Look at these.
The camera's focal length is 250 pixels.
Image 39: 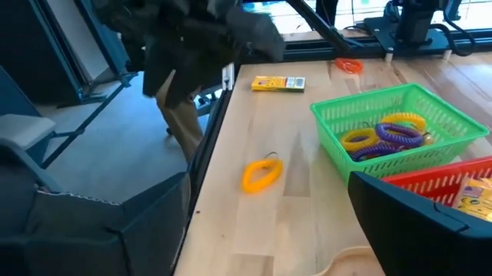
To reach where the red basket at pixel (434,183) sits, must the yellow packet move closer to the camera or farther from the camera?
closer
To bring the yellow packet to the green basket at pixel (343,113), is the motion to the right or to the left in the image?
right
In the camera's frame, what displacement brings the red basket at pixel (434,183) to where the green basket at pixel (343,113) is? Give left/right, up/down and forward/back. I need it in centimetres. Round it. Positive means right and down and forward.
[-5, -7, 11]
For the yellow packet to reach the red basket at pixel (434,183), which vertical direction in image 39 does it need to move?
down
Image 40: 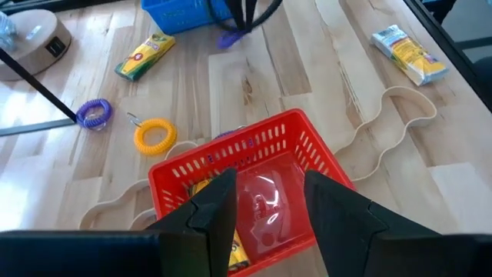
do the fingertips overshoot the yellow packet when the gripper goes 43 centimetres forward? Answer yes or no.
yes
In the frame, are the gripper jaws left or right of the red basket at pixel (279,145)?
left
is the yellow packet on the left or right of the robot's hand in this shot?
right
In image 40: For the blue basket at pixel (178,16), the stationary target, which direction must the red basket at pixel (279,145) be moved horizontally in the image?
left
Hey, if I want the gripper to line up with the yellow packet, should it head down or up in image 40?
up
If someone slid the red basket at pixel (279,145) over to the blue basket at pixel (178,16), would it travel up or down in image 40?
up
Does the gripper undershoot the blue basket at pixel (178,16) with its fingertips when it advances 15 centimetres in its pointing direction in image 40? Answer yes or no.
yes
